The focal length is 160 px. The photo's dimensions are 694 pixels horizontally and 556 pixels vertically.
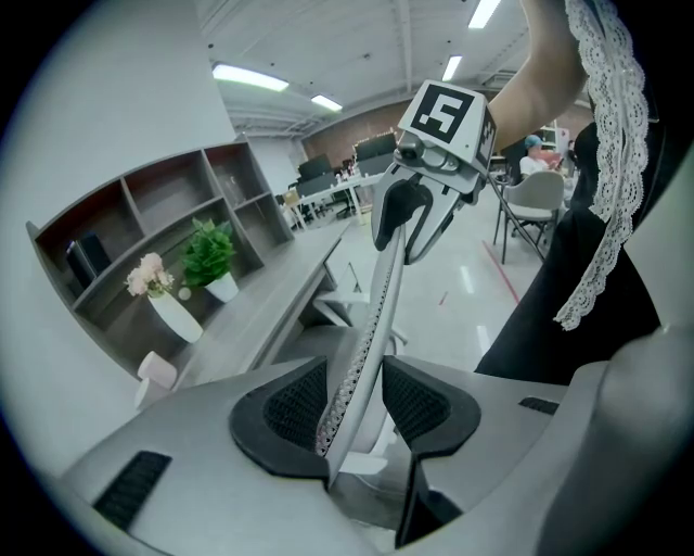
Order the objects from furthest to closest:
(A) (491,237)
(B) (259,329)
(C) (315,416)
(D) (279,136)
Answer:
1. (D) (279,136)
2. (A) (491,237)
3. (B) (259,329)
4. (C) (315,416)

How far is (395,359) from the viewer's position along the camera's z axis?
99mm

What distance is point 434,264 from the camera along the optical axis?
1.411 meters

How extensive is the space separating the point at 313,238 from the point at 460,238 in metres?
1.624

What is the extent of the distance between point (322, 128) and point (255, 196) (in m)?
5.217

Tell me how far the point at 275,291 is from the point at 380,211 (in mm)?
398

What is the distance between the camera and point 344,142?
13.474ft

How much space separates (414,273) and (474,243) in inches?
29.87

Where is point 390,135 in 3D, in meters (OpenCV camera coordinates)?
(0.565, -1.996, 1.833)

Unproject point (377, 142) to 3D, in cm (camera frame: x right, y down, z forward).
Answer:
(39.4, -194.4, 195.4)

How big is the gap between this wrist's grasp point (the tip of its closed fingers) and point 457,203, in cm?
16.8

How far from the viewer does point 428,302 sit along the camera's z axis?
1.119m

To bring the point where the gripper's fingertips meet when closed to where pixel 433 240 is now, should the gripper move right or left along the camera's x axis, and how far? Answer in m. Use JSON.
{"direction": "right", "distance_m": 0.081}

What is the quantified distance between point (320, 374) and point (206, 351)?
46.4 centimetres

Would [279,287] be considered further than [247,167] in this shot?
No

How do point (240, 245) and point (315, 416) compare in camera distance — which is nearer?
point (315, 416)

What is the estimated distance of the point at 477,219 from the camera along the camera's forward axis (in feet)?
5.735

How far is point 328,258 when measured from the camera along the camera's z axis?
62.5cm

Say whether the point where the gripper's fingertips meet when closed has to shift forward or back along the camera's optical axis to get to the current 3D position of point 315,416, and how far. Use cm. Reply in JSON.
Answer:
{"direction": "back", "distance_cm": 1.8}

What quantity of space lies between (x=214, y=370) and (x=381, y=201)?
1.569ft

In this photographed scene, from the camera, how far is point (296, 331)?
859 millimetres

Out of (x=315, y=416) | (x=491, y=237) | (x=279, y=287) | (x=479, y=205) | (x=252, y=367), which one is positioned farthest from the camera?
(x=479, y=205)

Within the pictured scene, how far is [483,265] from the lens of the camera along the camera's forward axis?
46.21 inches

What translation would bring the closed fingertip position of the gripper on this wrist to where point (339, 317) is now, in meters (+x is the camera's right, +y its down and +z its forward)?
(-0.060, 0.145, 0.687)

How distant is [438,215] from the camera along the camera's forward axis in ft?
0.498

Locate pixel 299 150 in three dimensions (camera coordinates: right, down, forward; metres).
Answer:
(-1.690, -4.252, 4.538)

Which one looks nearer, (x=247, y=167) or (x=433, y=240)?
(x=433, y=240)
